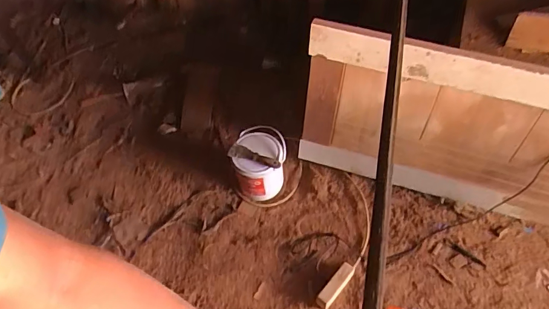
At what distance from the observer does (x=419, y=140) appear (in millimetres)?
1468

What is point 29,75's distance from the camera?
2091 millimetres

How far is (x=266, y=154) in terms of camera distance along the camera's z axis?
1.513 meters

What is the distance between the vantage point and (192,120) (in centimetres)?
188.1

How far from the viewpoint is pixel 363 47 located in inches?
49.28

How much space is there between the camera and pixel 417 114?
139.0 cm

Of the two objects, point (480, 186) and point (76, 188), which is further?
point (76, 188)

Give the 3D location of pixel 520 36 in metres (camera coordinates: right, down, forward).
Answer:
(0.744, -0.356, 1.252)

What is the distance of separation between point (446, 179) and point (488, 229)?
22.5cm

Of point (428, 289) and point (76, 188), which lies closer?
point (428, 289)

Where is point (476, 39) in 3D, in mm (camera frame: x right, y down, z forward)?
(658, -375, 1357)

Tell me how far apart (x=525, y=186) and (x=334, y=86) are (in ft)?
2.403

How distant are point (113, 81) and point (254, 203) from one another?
41.25 inches

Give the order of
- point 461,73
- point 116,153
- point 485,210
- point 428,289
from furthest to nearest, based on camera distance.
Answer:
point 116,153 → point 485,210 → point 428,289 → point 461,73

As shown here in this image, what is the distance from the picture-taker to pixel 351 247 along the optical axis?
1.446m

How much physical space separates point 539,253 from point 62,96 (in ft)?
6.910

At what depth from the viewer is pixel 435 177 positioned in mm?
1540

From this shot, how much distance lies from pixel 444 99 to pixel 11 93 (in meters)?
2.025

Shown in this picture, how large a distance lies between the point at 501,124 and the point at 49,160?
69.92 inches

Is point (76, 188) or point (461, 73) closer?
point (461, 73)

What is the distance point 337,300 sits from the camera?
135.0 cm

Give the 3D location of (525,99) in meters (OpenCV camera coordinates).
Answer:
(0.740, -0.161, 1.218)

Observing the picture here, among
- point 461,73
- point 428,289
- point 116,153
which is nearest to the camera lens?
point 461,73
